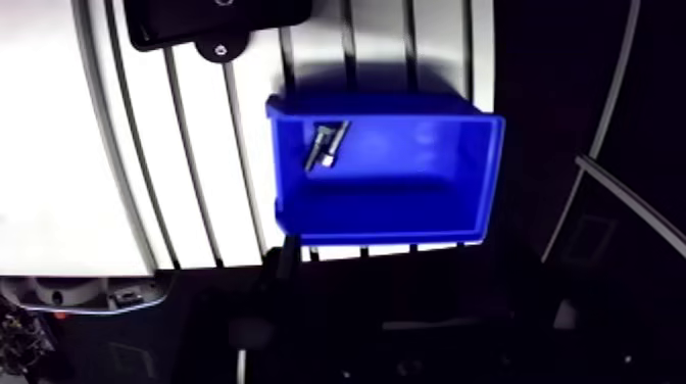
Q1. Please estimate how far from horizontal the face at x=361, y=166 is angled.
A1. 2°

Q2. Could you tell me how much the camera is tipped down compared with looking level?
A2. 62°

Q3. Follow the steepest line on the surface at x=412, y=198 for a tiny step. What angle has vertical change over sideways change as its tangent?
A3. 84°

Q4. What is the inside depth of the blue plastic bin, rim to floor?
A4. 7.5 centimetres

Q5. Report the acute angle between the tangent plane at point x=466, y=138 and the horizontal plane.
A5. 89°

